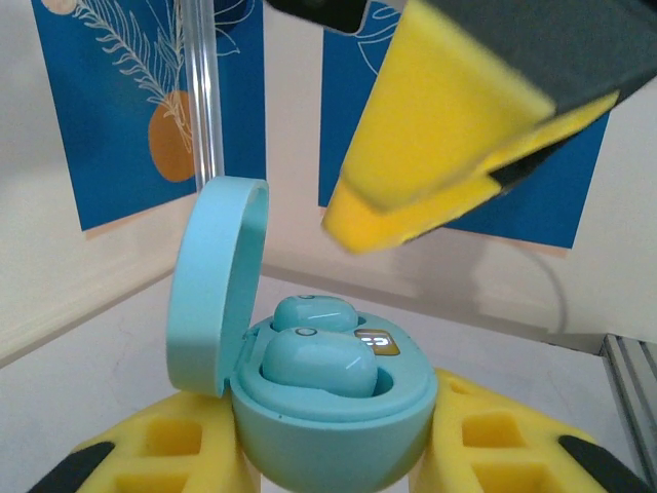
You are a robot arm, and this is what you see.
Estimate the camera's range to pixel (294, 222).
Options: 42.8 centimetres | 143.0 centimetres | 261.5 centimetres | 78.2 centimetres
78.2 centimetres
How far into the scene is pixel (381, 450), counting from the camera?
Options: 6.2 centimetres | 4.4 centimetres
6.2 centimetres
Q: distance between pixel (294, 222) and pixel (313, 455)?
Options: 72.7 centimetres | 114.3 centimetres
72.7 centimetres
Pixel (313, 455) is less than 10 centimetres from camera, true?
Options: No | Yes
Yes
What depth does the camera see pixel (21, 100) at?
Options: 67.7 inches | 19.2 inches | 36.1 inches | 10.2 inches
19.2 inches
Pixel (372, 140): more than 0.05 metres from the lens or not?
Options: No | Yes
Yes
